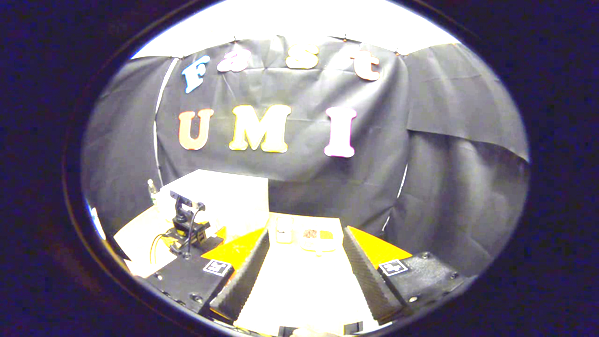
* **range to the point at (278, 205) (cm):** 94.7
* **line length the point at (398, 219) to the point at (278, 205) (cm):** 80.6
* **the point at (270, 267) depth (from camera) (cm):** 43.1
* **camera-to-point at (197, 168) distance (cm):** 89.1
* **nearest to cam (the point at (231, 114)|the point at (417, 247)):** point at (417, 247)
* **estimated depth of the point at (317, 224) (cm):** 72.8
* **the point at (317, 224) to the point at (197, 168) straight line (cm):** 92.2
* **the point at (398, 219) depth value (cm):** 78.5
